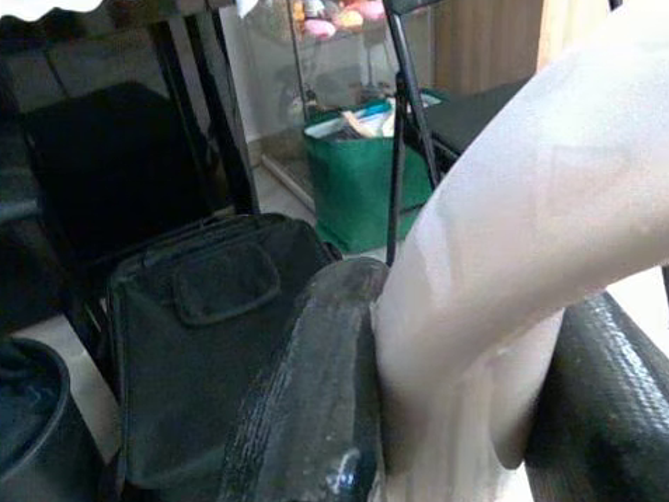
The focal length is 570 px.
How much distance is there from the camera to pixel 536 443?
6.8cm

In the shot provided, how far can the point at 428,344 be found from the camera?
60 mm

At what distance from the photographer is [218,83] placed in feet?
3.05

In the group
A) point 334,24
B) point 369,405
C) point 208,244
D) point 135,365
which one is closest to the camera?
point 369,405

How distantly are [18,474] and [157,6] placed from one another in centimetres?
60.3

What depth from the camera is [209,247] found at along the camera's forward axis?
992 millimetres

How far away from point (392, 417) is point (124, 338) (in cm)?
84.3

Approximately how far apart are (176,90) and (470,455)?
1127 mm

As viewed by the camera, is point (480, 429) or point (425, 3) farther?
point (425, 3)

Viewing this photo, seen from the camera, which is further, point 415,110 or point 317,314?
point 415,110

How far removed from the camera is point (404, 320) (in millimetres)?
62

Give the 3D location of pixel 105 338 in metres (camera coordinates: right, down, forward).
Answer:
(-0.363, 0.139, 0.892)

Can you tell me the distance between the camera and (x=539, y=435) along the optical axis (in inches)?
2.64

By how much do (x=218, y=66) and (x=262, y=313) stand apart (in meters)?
0.40

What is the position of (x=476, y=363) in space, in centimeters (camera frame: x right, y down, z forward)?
(1.5, 1.2, 5.9)

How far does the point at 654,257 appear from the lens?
0.198 feet

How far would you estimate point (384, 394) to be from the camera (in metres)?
0.07
